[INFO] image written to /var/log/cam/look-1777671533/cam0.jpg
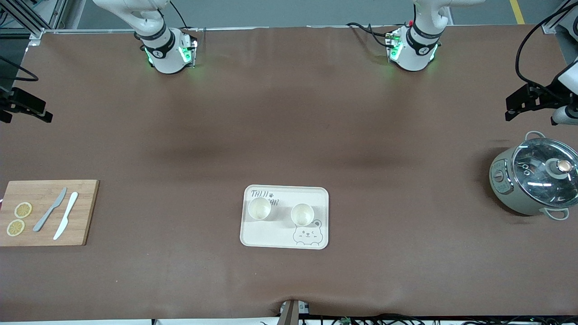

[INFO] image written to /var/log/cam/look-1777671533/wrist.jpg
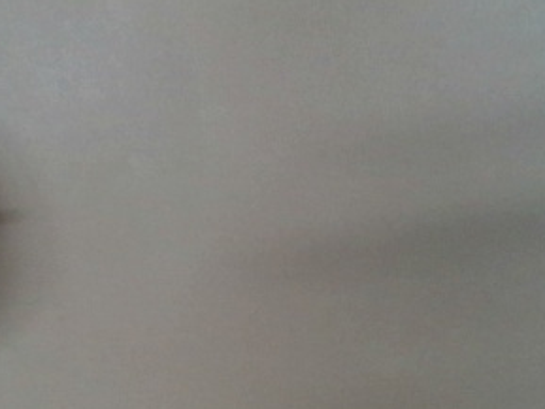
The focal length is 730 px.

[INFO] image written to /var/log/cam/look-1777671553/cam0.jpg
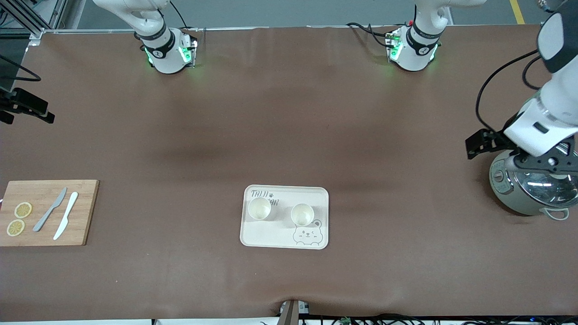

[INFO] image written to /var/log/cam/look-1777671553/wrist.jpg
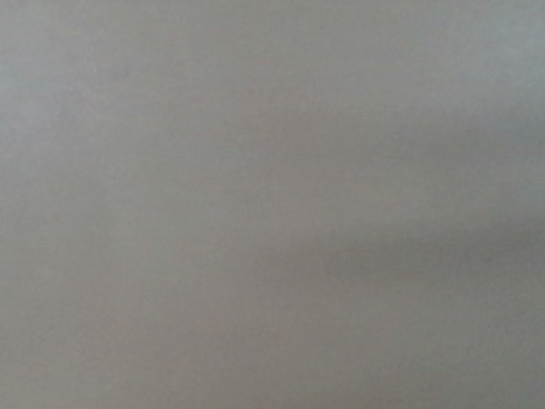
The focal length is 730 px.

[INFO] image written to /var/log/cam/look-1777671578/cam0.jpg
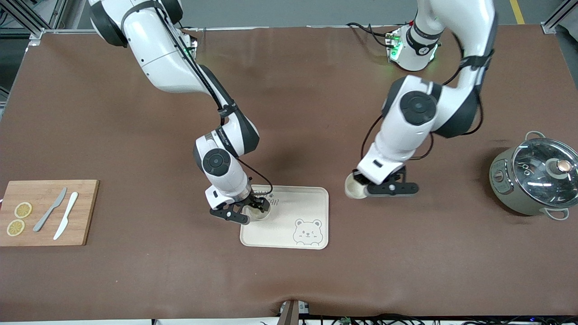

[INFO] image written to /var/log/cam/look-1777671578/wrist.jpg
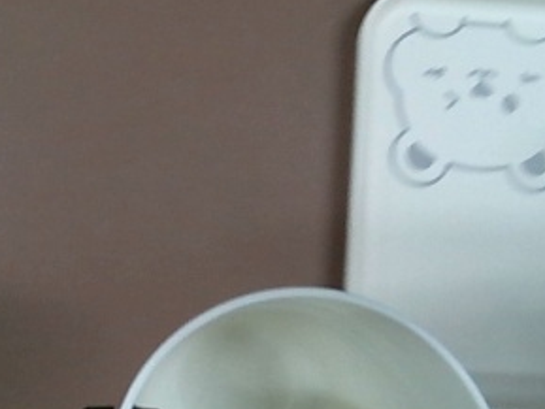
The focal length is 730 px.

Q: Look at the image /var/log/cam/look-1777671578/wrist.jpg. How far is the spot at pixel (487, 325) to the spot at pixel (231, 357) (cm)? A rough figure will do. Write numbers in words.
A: twenty-three centimetres
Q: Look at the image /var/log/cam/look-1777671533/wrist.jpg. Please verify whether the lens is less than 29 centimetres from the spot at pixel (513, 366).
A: nope
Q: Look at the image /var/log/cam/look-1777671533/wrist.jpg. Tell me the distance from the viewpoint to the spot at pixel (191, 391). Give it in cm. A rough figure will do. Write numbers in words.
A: sixty-four centimetres
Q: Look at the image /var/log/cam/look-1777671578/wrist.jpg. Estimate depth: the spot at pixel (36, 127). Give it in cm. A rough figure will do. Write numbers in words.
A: thirty-six centimetres
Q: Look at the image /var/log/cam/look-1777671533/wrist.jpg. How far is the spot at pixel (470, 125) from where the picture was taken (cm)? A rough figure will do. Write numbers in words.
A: sixty-two centimetres
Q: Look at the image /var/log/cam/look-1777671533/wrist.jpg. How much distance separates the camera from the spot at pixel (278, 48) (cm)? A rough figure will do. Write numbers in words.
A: sixty centimetres
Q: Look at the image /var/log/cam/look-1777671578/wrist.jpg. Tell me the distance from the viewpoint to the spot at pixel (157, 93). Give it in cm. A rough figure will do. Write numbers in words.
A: thirty-eight centimetres
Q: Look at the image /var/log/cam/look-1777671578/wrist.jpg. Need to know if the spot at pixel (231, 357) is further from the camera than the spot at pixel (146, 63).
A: nope
